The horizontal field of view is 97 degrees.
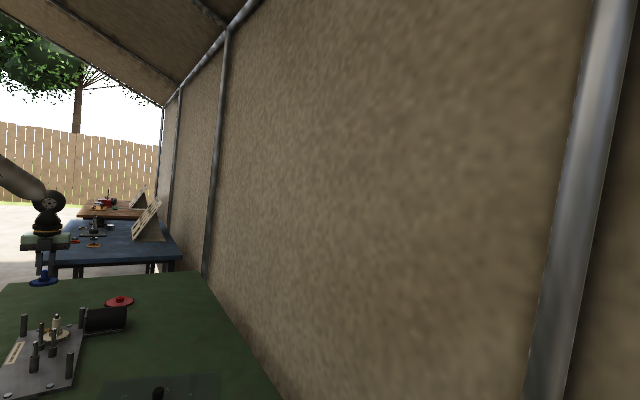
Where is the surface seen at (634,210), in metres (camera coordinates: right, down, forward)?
(0.326, 0.011, 0.295)

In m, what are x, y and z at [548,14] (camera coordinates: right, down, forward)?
(0.296, -0.240, 0.368)

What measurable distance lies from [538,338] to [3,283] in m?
4.16

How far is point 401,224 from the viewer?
53.6 centimetres

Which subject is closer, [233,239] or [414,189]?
[414,189]

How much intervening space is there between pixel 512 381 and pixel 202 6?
179.9cm

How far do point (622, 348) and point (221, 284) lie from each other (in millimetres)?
1385

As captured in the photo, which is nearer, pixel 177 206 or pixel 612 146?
pixel 612 146

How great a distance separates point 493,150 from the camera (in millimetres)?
411

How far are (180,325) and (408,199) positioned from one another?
31.53 inches

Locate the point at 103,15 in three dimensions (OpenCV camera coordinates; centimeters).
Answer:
(-159.0, -135.5, 208.8)

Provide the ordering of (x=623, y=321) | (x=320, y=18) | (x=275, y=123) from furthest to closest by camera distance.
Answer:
(x=275, y=123) > (x=320, y=18) > (x=623, y=321)

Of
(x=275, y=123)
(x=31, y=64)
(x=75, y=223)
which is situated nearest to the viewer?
(x=275, y=123)

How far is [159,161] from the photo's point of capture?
159.23 inches

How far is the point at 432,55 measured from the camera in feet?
1.66

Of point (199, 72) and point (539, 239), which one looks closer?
point (539, 239)

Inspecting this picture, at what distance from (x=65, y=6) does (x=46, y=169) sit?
21.647 feet

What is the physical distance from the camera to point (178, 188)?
8.627ft

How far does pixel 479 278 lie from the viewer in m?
0.41

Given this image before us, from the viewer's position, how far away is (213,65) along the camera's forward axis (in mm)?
1841

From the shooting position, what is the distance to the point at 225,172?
57.84 inches

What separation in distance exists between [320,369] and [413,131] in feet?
1.98

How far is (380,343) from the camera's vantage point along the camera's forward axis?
557mm
